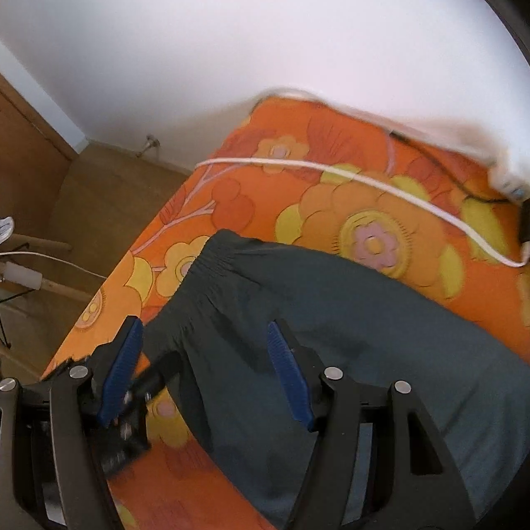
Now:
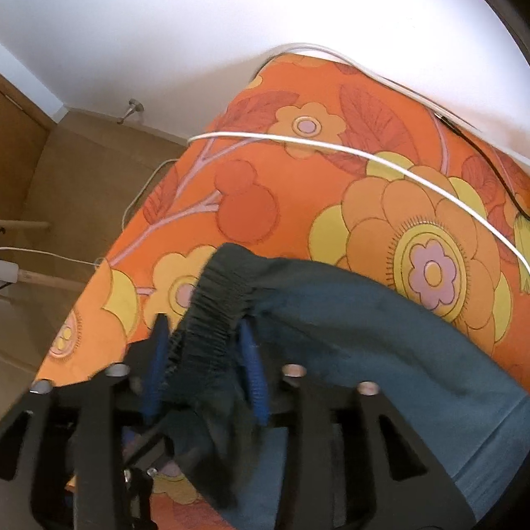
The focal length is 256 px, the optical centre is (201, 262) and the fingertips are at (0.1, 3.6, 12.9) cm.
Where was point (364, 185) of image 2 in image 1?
[317, 189]
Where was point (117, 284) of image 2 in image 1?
[137, 267]
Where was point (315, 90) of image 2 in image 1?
[289, 124]
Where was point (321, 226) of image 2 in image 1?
[283, 218]
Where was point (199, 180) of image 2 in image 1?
[201, 194]
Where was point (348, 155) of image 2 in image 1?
[308, 169]
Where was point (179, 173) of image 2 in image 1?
[187, 189]
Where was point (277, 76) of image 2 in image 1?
[262, 115]
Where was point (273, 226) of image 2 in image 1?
[250, 221]
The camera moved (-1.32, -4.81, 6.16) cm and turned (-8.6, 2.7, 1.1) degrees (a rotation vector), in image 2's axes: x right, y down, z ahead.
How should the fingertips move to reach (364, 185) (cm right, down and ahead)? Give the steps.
In image 1: (317, 189)
Lens distortion: too large to triangulate
Depth by eye ≈ 13.9 cm
Right of the camera ≈ 10.8 cm
Down from the camera ≈ -5.2 cm
Offset = (right, down, depth) - fingertips = (10.8, -5.2, 13.9) - (0.1, 3.6, 12.9) = (10.7, -8.8, 1.0) cm
Between the fingers? no
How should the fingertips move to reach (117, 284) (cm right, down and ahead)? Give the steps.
In image 1: (137, 267)
Lens distortion: small
Without the rotation = (137, 267) rotated by (8.6, -2.7, -1.1) degrees = (123, 230)
Disparity in y = 230 - 284 = -54 px
Pixels from centre = 230 - 262 = -32 px
Depth = (focal length * move down - pixels from centre * move ahead) / disparity = (256 * (-4.81) - (-32) * 6.16) / (-54) = (-1231.36 - (-197.12)) / (-54) = -1034.24 / (-54) = 19.2 cm
Right of the camera ≈ -6.6 cm
Down from the camera ≈ 1.7 cm
Offset = (right, down, depth) - fingertips = (-6.6, 1.7, 19.2) - (0.1, 3.6, 12.9) = (-6.7, -1.9, 6.3) cm
Between the fingers? no
